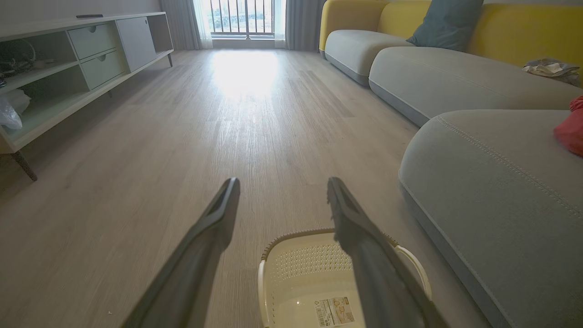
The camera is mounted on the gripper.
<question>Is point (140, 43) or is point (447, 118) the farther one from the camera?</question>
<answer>Point (140, 43)</answer>
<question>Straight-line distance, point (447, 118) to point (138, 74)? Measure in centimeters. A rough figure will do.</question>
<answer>236 cm</answer>
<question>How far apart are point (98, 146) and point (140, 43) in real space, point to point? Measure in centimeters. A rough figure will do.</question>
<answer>91 cm</answer>
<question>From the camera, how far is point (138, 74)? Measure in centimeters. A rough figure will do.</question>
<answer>198 cm</answer>
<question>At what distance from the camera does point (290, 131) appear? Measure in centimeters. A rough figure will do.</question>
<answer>118 cm</answer>
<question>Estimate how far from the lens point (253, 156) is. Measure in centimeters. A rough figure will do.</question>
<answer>98 cm</answer>
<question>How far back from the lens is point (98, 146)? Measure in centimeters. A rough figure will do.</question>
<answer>101 cm</answer>
